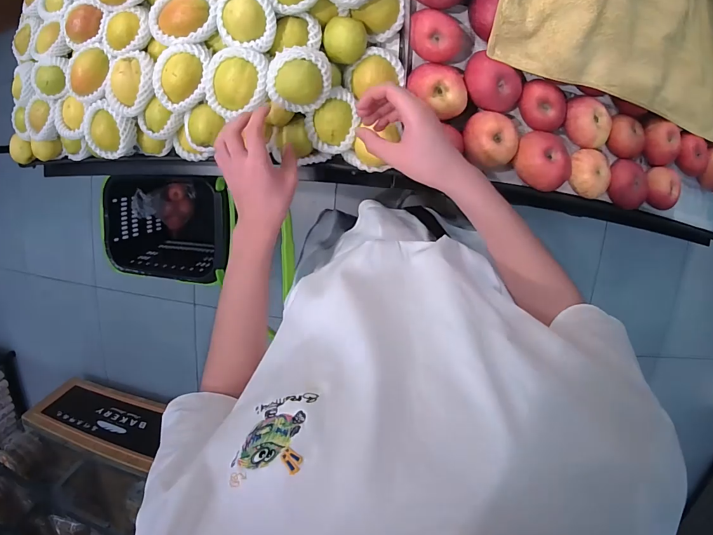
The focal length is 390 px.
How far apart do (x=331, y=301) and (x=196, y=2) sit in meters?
0.413

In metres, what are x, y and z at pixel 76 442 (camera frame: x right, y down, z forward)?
(-1.142, 0.754, 1.213)

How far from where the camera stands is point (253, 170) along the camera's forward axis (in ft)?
1.416

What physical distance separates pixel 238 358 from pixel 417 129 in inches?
12.96

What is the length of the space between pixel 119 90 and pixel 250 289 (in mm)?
350

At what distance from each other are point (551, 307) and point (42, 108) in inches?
32.33

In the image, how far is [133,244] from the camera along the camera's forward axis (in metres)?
1.301

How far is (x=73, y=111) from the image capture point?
0.471 metres

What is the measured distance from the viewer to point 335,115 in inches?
19.33

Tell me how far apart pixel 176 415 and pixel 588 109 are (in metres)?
0.684

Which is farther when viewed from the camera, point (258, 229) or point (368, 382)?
point (258, 229)

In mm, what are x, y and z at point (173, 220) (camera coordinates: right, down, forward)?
(-750, -200, 1485)

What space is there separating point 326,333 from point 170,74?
1.261ft

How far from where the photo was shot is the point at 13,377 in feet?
5.793

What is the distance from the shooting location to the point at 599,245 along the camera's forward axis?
4.755ft

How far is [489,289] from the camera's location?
42.3 centimetres

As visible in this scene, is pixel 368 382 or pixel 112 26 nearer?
pixel 368 382

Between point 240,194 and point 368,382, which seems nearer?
point 368,382

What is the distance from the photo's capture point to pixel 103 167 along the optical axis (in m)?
0.703

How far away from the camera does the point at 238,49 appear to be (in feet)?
1.365

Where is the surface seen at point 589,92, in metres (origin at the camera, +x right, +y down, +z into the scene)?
(0.379, -0.267, 0.491)
